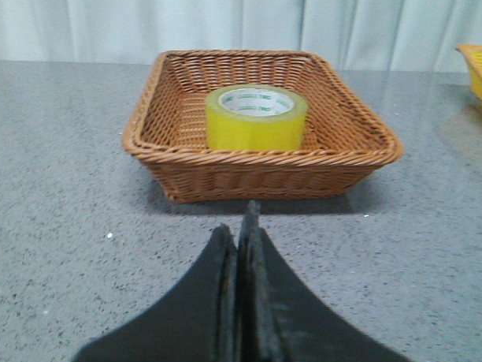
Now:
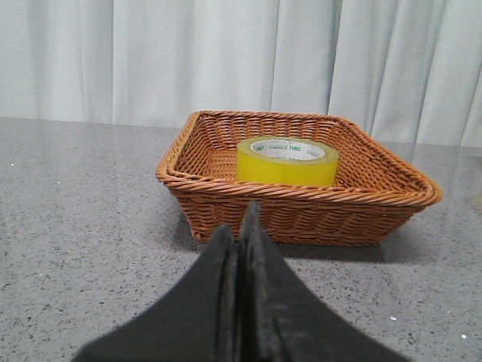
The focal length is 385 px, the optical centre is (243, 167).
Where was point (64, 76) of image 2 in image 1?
[15, 11]
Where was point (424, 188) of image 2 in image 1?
[386, 145]
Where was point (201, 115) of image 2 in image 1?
[168, 56]
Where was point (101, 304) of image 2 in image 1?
[82, 275]
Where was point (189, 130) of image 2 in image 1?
[155, 80]
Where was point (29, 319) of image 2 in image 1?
[14, 296]
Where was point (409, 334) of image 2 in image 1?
[365, 287]
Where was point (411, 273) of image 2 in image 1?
[371, 222]
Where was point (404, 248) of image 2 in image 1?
[367, 196]
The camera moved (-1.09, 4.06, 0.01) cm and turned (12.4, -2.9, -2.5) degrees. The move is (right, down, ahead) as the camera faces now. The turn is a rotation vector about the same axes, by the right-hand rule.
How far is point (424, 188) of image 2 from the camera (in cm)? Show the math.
Match in image 1: (386, 145)
Lens distortion: small
Corrected for the turn = (386, 145) rotated by (-12.4, 2.9, 2.5) degrees = (410, 236)
Parallax in y = 236 − 188 = 48 px
Pixels from centre = 236 − 167 = 69 px
Depth = (focal length × move down − pixels from centre × move ahead) ÷ parallax = (385 × 4.06 − 69 × 0.01) ÷ 48 = (1563.1 − 0.69) ÷ 48 = 1562.41 ÷ 48 = 32.6 cm
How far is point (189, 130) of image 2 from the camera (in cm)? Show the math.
Match in image 1: (155, 80)
Lens distortion: small
Corrected for the turn = (155, 80) rotated by (-12.4, 2.9, 2.5) degrees = (179, 162)
Parallax in y = 162 − 130 = 32 px
Pixels from centre = 162 − 167 = -5 px
Depth = (focal length × move down − pixels from centre × move ahead) ÷ parallax = (385 × 4.06 − (-5) × 0.01) ÷ 32 = (1563.1 − (-0.05)) ÷ 32 = 1563.15 ÷ 32 = 48.8 cm
